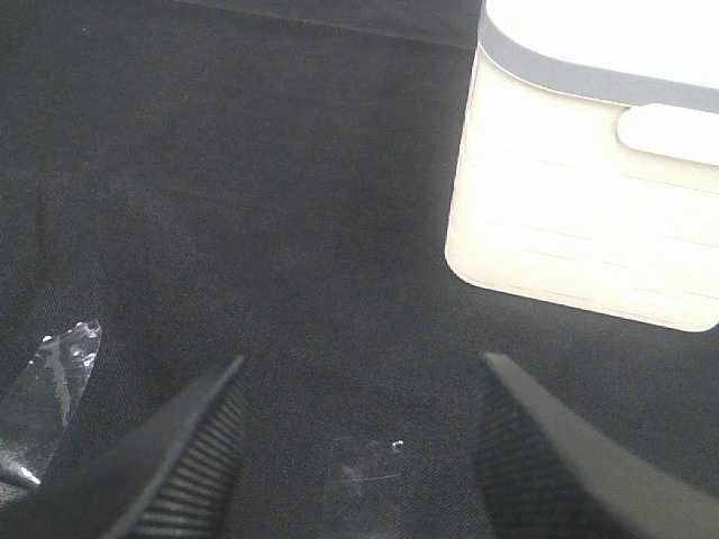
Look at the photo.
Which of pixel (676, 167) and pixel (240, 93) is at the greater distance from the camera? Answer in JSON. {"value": "pixel (240, 93)"}
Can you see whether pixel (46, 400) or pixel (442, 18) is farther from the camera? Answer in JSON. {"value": "pixel (442, 18)"}
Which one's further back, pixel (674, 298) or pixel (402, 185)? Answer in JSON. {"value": "pixel (402, 185)"}
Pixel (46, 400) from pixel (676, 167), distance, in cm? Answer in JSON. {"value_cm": 40.0}
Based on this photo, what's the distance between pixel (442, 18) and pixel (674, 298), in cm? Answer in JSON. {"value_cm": 44.5}
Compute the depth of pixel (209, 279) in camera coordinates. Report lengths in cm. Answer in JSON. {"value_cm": 42.7}
